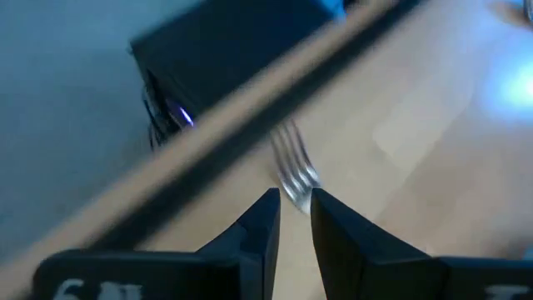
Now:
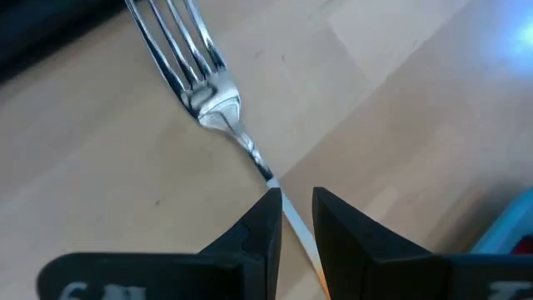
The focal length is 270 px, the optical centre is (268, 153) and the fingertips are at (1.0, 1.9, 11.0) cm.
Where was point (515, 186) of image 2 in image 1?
[527, 238]
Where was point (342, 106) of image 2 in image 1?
[386, 192]
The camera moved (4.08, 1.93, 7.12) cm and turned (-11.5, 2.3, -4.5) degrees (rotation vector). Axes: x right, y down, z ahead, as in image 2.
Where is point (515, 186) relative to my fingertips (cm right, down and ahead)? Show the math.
Match in image 1: (527, 238)
Lens distortion: small
With the camera's turn undone = (527, 238) rotated by (11.5, -2.3, 4.5) degrees = (491, 197)
Disparity in x = 491 − 515 = -24 px
Pixels from centre = 491 − 268 = 223 px
Depth = (focal length × move right − pixels from centre × move ahead) / disparity = (270 × 4.08 − 223 × 7.12) / (-24) = (1101.6 − 1587.76) / (-24) = -486.16 / (-24) = 20.3 cm
Right of the camera ≈ 18.8 cm
Down from the camera ≈ 2.5 cm
From the fingertips = (right, down, depth) − fingertips = (18.8, 2.5, 20.3) − (1.0, 1.9, 11.0) = (17.8, 0.6, 9.3) cm
Between the fingers? no
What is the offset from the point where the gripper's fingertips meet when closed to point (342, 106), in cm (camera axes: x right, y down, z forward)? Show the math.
Match in image 1: (386, 192)
Lens distortion: small
With the camera's turn undone = (386, 192) rotated by (11.5, -2.3, 4.5) degrees = (371, 146)
Disparity in y = 146 − 106 = 40 px
Pixels from centre = 146 − 153 = -7 px
Depth = (focal length × move down − pixels from centre × move ahead) / disparity = (270 × 1.93 − (-7) × 7.12) / 40 = (521.1 − (-49.84)) / 40 = 570.94 / 40 = 14.3 cm
Right of the camera = (x − centre x) × depth / focal length = (342 − 268) × 14.3 / 270 = 3.9 cm
Down from the camera = (y − centre y) × depth / focal length = (106 − 153) × 14.3 / 270 = -2.5 cm
From the fingertips = (right, down, depth) − fingertips = (3.9, -2.5, 14.3) − (1.0, 1.9, 11.0) = (2.9, -4.4, 3.3) cm
Between the fingers? no
